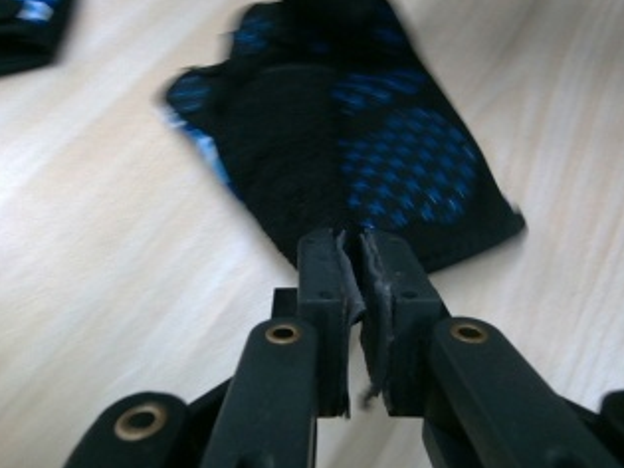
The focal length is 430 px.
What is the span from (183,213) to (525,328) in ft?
0.352

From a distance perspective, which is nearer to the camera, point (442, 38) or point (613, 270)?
point (613, 270)

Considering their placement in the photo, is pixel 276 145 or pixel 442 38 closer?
pixel 276 145

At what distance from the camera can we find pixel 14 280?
13.0 cm

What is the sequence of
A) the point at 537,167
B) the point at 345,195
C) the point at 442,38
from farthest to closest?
1. the point at 442,38
2. the point at 537,167
3. the point at 345,195

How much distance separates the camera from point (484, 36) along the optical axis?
171 millimetres

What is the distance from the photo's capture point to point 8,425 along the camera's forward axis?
111 millimetres

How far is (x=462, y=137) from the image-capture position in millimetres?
139

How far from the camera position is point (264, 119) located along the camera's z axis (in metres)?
0.139

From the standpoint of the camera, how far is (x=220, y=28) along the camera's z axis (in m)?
0.180

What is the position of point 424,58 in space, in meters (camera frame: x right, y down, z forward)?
(0.044, -0.068, 0.166)

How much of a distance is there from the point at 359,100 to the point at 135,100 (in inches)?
3.34

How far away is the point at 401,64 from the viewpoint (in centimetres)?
15.1

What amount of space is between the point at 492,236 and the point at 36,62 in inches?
7.22

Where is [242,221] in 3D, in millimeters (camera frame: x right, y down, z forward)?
(-22, -4, 136)

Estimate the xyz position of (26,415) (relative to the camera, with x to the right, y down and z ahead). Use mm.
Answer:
(-74, 47, 112)

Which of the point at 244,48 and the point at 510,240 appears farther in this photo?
the point at 244,48

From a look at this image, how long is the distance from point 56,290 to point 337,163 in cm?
9.1

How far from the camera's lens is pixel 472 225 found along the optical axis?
12.3 cm

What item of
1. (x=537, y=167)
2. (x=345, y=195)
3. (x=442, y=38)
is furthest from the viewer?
(x=442, y=38)

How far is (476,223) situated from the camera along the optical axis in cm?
12.3

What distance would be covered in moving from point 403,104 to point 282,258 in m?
0.067

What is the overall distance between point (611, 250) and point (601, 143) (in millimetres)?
41
